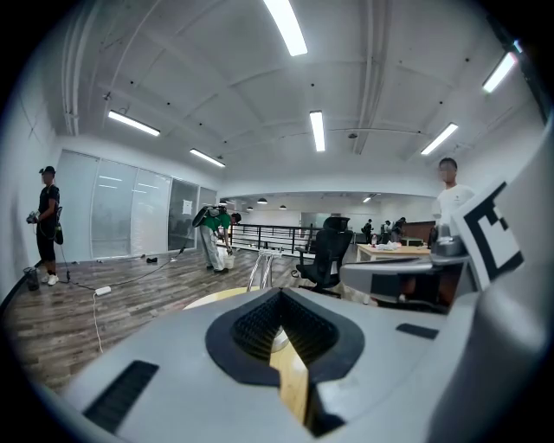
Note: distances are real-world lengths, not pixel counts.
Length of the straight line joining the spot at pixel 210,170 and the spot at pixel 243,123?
266 cm
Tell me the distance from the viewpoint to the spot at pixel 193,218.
432 cm
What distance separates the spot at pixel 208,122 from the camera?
294 cm
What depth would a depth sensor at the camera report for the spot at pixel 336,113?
241 cm
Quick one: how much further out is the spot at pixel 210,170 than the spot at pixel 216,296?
441 cm
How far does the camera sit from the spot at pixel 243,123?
312 cm
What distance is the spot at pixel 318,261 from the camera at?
149 cm
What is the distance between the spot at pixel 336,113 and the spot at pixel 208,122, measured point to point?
344 cm
